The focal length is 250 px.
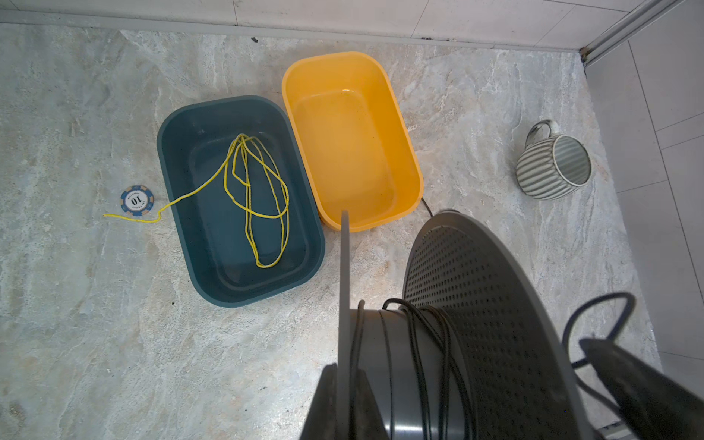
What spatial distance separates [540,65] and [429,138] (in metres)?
0.336

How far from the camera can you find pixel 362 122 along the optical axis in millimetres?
440

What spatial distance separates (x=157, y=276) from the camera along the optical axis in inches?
12.61

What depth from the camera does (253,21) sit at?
0.442 metres

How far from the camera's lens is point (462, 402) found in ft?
0.375

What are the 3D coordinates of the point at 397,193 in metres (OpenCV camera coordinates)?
(0.074, -0.039, 0.424)

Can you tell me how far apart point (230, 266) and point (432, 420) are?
312mm

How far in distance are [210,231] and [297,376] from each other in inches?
9.05

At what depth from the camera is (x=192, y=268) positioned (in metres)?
0.277

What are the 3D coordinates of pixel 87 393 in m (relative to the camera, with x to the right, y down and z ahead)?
(-0.326, 0.198, 0.276)

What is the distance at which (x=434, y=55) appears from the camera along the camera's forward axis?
515mm

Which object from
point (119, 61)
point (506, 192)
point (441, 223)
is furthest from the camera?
point (506, 192)

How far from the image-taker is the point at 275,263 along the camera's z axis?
1.170 feet

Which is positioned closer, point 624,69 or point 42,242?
point 42,242

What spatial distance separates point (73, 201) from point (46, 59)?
0.649 ft

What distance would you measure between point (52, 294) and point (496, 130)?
74.2 cm

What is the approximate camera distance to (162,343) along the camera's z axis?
1.007ft

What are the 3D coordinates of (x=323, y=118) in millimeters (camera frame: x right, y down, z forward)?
(-49, -156, 422)

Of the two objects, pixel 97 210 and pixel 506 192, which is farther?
pixel 506 192

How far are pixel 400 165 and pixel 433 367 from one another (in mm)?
323

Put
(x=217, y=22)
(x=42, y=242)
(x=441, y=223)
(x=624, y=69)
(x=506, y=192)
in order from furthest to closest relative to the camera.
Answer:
1. (x=624, y=69)
2. (x=506, y=192)
3. (x=217, y=22)
4. (x=42, y=242)
5. (x=441, y=223)

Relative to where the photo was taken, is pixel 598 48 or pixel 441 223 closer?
pixel 441 223

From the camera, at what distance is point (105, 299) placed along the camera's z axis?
0.300 metres
